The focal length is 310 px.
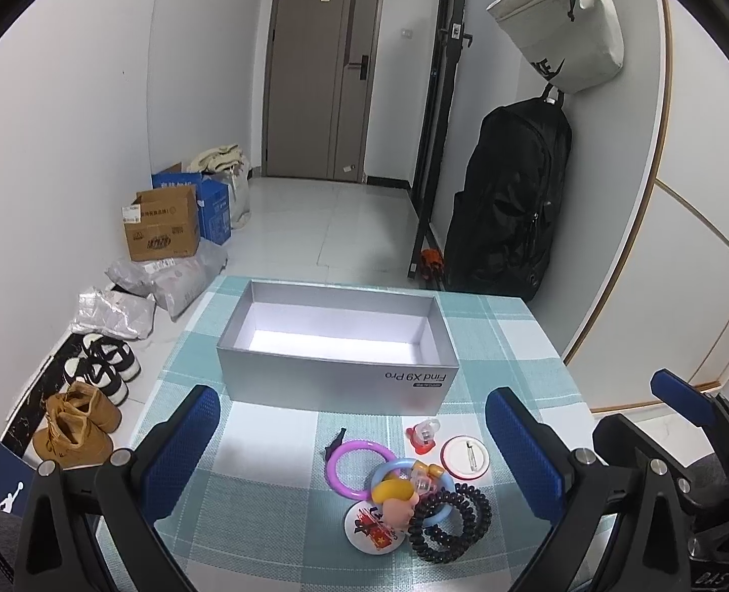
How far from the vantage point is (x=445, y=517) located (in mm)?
163

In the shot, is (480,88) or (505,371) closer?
(505,371)

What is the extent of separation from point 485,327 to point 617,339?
368 millimetres

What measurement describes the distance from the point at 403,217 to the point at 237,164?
105.6 centimetres

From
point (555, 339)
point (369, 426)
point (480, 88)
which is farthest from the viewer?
point (480, 88)

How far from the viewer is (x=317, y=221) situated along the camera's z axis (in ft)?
5.515

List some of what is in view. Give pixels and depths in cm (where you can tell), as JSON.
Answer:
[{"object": "purple ring", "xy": [353, 466]}, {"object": "grey box", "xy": [336, 342], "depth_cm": 31.2}, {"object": "black coil hair ties", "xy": [453, 516]}, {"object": "bench", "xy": [518, 342], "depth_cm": 34.7}]

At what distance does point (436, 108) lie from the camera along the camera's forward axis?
5.859 ft

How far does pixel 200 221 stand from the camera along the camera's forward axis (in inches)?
44.41

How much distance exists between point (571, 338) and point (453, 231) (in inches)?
14.00

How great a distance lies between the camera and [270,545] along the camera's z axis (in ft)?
0.471

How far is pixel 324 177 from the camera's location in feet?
7.964

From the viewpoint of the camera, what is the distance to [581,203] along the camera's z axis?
1.456ft

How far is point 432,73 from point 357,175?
1049 mm

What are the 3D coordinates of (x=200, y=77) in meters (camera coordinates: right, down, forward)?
(-0.834, -1.154, 1.157)

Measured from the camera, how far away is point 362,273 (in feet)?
4.166

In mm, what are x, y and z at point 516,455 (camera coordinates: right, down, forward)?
(48, 49, 79)

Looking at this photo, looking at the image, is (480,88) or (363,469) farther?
(480,88)
